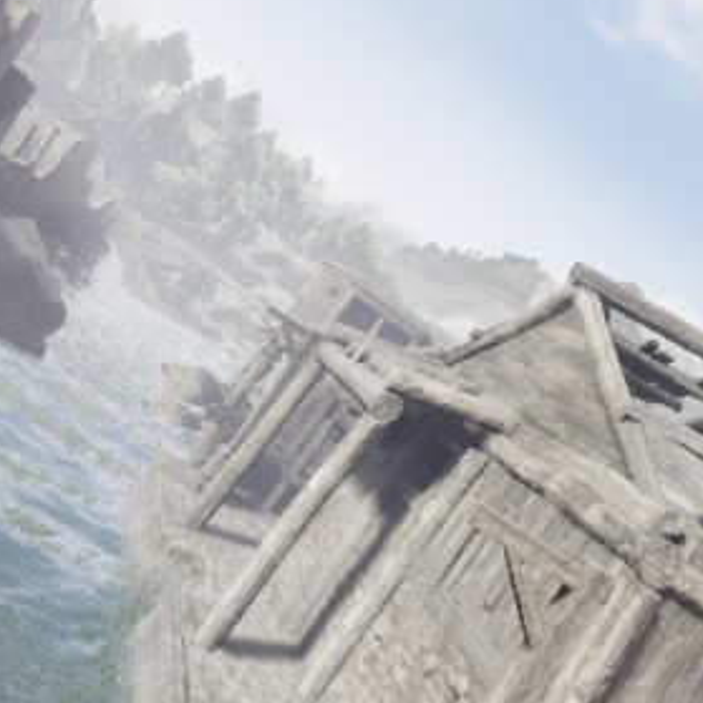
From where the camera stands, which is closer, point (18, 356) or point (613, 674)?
point (613, 674)

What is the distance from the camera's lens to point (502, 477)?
12.9 m

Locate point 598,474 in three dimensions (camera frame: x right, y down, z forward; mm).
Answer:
(3491, 1737, 10849)

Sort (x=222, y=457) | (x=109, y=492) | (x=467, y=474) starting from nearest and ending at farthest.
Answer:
(x=467, y=474), (x=222, y=457), (x=109, y=492)

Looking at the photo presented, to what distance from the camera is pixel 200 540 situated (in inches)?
685

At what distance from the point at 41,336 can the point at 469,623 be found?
85.2 feet

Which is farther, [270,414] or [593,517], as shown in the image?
[270,414]

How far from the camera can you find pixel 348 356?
51.3ft

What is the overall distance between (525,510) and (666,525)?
266 centimetres

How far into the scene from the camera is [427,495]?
1445 cm

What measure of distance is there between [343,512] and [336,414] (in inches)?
320

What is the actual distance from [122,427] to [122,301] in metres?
34.6

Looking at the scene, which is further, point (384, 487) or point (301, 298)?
point (301, 298)

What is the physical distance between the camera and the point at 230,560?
57.0 ft

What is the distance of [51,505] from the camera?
1861cm

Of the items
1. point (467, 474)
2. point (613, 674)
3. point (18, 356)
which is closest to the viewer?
point (613, 674)

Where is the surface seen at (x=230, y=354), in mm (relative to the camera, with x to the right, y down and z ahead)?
(-9676, 320, 70582)

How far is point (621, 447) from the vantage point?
10735 millimetres

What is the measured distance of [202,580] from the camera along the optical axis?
16577 mm

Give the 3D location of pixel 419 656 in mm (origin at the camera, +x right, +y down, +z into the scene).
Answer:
(1088, 4582, 11978)

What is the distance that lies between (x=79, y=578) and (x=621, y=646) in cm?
1041

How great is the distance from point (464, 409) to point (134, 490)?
424 inches

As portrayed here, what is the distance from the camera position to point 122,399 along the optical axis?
32662 millimetres
